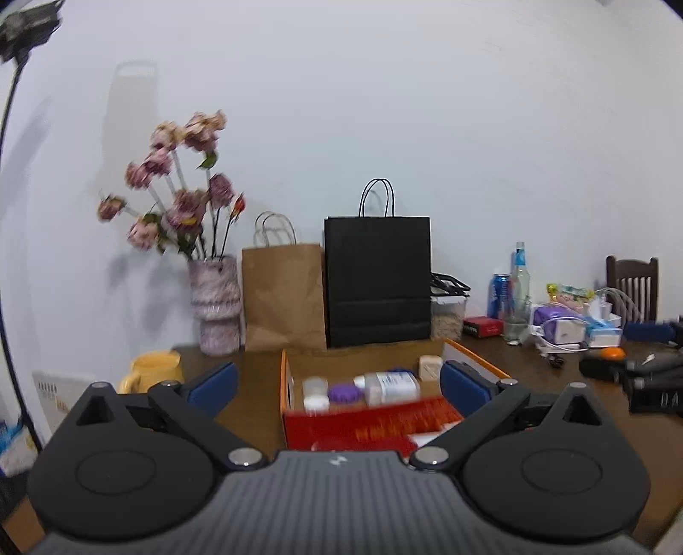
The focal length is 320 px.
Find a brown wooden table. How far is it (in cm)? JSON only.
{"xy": [256, 397], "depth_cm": 53.4}
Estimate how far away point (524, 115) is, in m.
0.84
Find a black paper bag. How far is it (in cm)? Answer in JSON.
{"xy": [378, 282], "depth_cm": 75.6}
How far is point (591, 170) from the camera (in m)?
0.89
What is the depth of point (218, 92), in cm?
74.9
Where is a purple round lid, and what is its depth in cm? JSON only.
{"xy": [344, 393], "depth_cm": 51.5}
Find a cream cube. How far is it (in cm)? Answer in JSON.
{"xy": [430, 366], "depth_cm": 57.9}
